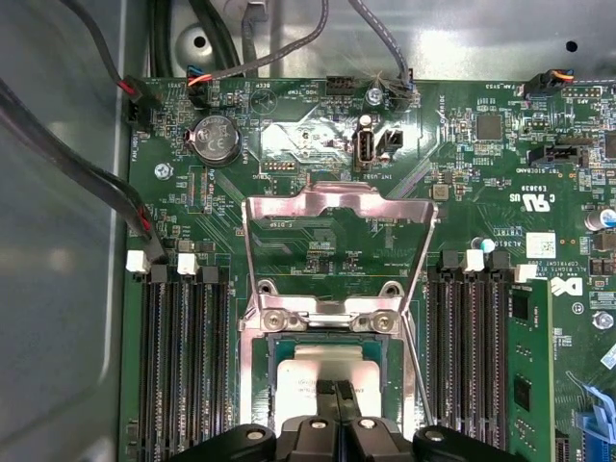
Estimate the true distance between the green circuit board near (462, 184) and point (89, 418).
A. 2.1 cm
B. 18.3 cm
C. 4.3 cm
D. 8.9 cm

B.

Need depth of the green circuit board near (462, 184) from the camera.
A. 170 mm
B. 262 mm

A.

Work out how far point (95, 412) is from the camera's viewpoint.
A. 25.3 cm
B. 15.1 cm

B.

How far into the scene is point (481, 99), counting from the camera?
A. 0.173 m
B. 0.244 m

A.

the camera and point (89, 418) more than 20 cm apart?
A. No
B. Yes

A.

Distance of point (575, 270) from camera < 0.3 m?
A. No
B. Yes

B.

